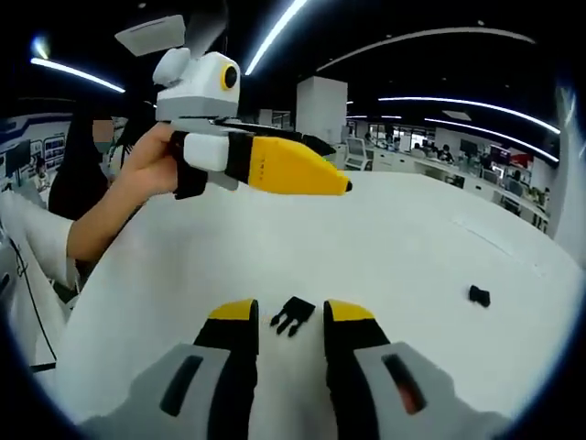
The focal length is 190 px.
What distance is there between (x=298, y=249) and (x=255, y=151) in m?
0.13

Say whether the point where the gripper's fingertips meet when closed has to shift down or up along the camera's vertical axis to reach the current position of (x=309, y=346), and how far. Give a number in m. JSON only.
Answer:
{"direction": "down", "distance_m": 0.024}

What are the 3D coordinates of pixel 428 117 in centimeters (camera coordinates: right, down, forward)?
(393.6, -291.1, 396.8)

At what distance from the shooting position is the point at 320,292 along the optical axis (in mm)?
144

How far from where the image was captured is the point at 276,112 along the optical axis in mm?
4974

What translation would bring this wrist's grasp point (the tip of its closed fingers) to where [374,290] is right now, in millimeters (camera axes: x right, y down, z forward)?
(58, 5, 17)

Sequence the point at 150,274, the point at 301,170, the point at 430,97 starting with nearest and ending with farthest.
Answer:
1. the point at 301,170
2. the point at 150,274
3. the point at 430,97

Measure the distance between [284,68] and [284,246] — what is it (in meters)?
5.14

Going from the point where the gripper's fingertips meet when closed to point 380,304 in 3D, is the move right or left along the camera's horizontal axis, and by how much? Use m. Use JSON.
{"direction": "right", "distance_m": 0.058}

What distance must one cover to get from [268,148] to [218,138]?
3.2 cm

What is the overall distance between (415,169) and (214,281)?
2886mm

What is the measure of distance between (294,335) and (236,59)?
4.79 metres

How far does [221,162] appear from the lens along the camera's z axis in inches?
3.83

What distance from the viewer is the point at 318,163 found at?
84 mm

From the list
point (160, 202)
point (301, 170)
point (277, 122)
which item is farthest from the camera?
point (277, 122)

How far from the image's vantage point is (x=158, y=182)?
0.496ft

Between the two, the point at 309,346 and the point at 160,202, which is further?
the point at 160,202

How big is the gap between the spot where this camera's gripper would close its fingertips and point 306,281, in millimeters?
29

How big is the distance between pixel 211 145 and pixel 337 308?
11.3cm

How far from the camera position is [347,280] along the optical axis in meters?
0.16

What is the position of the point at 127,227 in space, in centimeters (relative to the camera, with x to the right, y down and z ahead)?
(-26.5, 1.5, 22.6)

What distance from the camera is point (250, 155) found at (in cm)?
9.0

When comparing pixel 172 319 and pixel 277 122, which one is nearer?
pixel 172 319

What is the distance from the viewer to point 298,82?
4.57m

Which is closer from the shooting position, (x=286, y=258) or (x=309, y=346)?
(x=309, y=346)

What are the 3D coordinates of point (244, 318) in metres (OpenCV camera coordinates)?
(-0.023, 0.050, 0.084)

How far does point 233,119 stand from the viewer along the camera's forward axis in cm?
17.7
